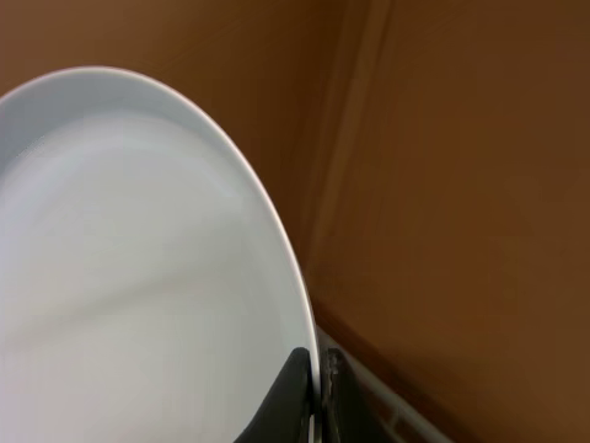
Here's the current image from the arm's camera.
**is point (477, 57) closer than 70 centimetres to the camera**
yes

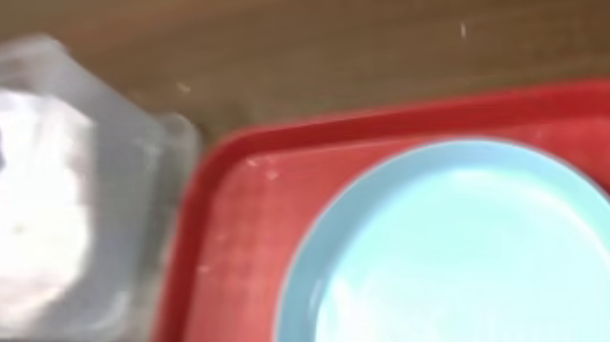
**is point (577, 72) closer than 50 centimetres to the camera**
yes

